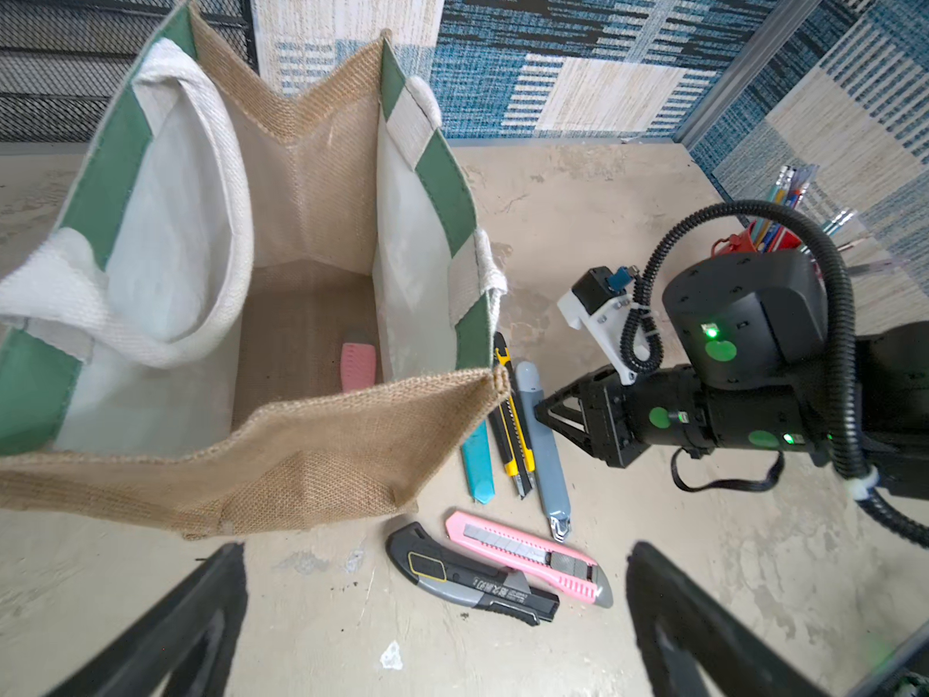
whats the distance gripper tips -> the pink-grip knife near (525, 553)
(A) 30.0 centimeters (B) 19.3 centimeters
(A) 30.0 centimeters
